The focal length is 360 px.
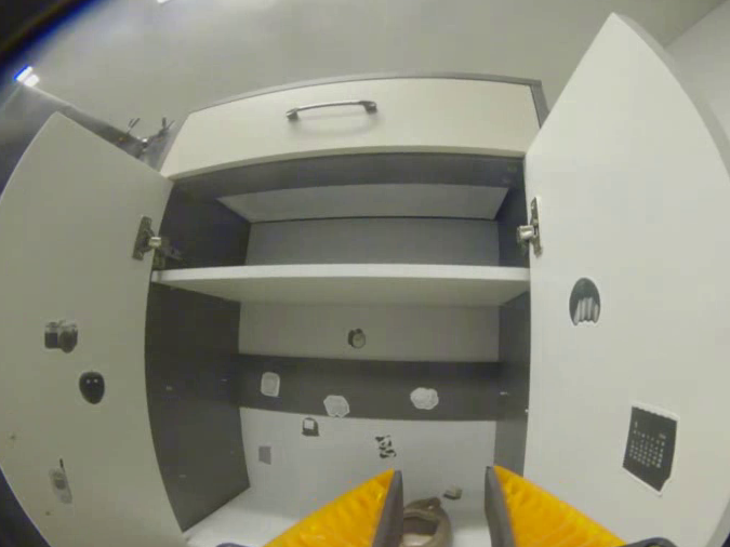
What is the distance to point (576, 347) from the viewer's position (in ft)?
0.63

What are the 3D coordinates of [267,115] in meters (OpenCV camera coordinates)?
(-0.140, -0.242, 0.411)

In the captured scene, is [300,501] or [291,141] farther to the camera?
[300,501]

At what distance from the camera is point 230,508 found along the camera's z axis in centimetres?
46.7

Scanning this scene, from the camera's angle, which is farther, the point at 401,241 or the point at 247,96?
the point at 401,241

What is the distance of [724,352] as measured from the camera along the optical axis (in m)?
0.06

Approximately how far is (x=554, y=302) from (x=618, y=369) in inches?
4.46

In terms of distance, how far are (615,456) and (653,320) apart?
0.276 feet

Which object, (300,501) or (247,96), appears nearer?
(247,96)

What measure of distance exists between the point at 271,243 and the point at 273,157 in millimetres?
300

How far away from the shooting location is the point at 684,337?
0.09 meters

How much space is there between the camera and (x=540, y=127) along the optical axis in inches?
13.55

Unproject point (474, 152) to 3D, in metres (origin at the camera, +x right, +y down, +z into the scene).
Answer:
(0.113, -0.158, 0.357)

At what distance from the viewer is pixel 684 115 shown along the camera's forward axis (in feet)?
0.27

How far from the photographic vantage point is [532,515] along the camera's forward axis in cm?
7.5

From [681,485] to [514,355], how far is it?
36.9 centimetres

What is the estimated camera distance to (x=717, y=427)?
0.06 m

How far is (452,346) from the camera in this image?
0.57 meters

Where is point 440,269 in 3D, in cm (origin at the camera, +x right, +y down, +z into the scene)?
(7.6, -0.5, 34.6)

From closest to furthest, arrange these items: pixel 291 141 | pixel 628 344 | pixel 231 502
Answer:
1. pixel 628 344
2. pixel 291 141
3. pixel 231 502

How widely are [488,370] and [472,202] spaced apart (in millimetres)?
326

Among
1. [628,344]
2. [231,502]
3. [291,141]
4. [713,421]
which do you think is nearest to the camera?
[713,421]

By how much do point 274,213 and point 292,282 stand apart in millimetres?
265
